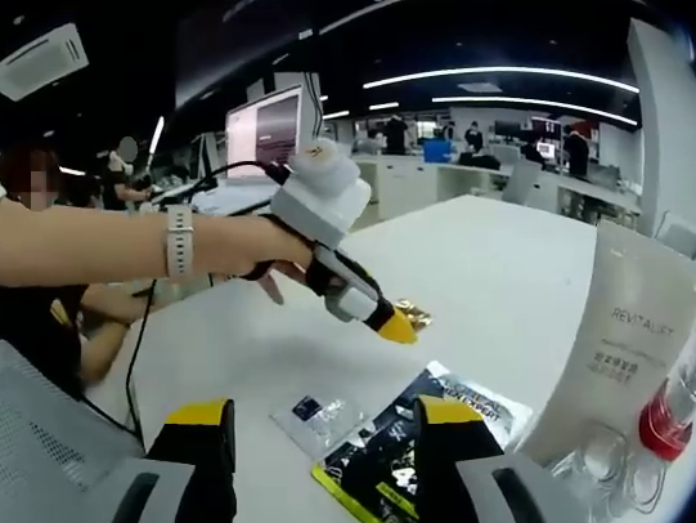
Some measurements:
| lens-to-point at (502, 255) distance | 0.482 metres. |
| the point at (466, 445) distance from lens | 0.067 metres. |
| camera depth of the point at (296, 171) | 0.197 metres. |
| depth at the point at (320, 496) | 0.138 metres. |
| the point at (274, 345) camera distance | 0.303 metres. |
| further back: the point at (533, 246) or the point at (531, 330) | The point at (533, 246). |
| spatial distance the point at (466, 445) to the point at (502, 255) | 0.500 metres. |
